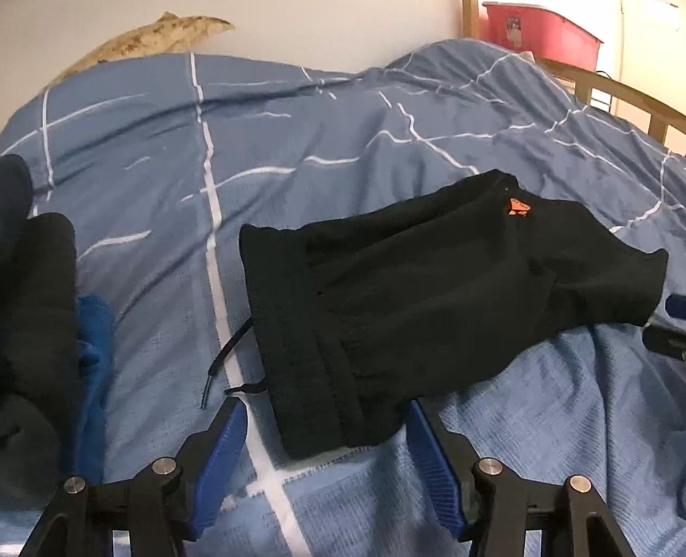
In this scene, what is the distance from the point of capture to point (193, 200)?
0.29 meters

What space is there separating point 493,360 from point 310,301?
95 millimetres

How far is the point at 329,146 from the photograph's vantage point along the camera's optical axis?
381mm

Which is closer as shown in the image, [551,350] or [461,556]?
[461,556]

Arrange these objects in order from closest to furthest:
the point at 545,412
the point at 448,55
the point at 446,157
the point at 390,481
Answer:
1. the point at 390,481
2. the point at 545,412
3. the point at 446,157
4. the point at 448,55

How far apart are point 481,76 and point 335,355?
3.153 ft

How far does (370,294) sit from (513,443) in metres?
0.10

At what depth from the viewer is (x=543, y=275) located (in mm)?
181

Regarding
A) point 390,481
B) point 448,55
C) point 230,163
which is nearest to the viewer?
point 390,481

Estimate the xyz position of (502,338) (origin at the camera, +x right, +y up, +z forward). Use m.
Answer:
(0.080, -0.027, 0.147)

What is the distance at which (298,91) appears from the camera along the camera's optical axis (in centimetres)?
71.3

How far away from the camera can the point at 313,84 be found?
751 millimetres

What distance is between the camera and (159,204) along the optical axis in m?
0.30

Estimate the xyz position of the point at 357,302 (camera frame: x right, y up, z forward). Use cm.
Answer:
(0.7, -1.2, 15.8)

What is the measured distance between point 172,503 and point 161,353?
14.7cm

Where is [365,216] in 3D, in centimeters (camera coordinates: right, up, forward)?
(1.5, 4.0, 21.0)

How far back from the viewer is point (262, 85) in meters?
0.66

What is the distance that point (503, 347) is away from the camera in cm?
14.8

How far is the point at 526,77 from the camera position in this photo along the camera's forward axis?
0.68 meters

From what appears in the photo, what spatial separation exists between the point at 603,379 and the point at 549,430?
5.6cm

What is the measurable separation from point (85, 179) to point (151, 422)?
19.64 inches

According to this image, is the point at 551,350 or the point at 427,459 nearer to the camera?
the point at 427,459

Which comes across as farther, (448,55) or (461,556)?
(448,55)
